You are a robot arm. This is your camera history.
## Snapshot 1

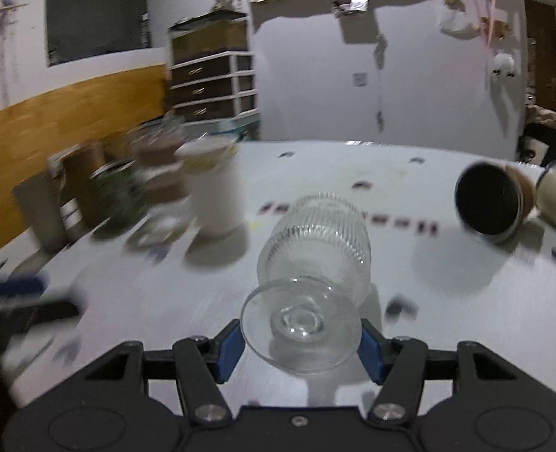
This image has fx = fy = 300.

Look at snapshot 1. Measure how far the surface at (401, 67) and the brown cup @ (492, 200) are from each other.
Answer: Straight line: 974 mm.
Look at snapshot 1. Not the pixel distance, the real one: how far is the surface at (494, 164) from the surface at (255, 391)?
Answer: Around 291 mm, point to point.
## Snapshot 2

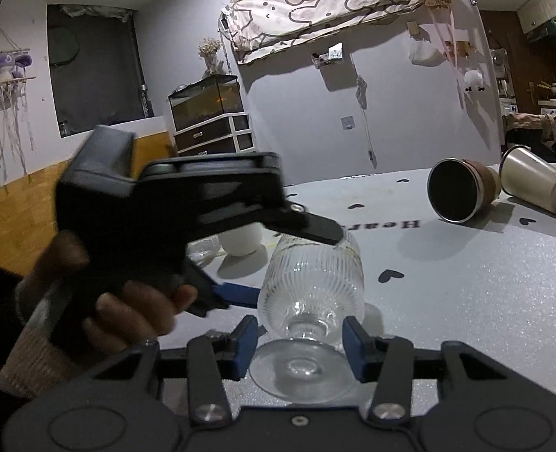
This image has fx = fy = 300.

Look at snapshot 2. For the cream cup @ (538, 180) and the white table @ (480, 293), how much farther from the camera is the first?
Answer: The cream cup @ (538, 180) is 85 mm farther back.
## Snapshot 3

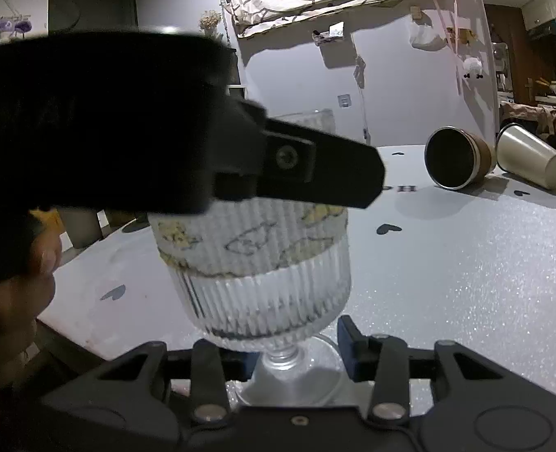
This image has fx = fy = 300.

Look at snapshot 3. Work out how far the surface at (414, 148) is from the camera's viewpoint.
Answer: 624 mm.
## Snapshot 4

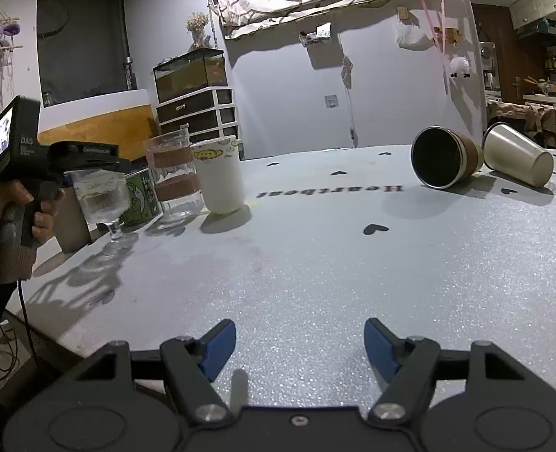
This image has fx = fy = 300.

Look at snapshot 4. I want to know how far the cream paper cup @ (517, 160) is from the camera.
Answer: 319 mm from the camera.
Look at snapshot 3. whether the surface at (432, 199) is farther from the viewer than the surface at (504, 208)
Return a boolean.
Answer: True
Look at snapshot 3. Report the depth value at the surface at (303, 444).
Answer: I'd say 45 mm.
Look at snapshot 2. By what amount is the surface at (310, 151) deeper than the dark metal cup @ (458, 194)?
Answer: Estimated 1046 mm.
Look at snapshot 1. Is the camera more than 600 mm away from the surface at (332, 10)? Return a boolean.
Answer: True
